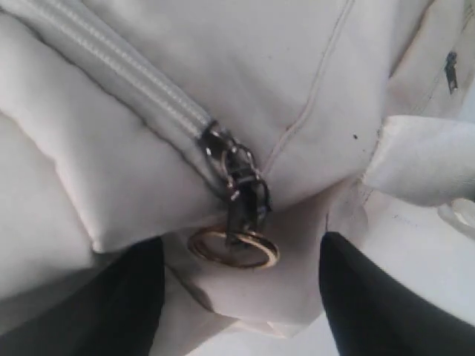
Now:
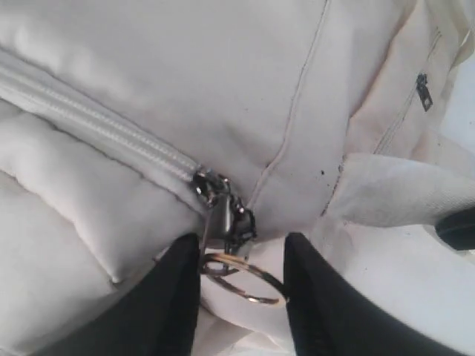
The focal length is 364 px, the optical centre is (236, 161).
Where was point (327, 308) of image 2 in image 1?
on the gripper
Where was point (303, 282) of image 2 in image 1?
on the gripper
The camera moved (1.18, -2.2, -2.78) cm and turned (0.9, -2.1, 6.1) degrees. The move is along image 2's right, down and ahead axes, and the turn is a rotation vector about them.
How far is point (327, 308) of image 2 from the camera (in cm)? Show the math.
Same point in image 1: it moves with the camera, so can't triangulate
Depth by eye ~ 7.0 cm
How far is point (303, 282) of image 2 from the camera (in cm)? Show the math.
Same point in image 1: it moves with the camera, so can't triangulate
Depth by eye ~ 8.4 cm
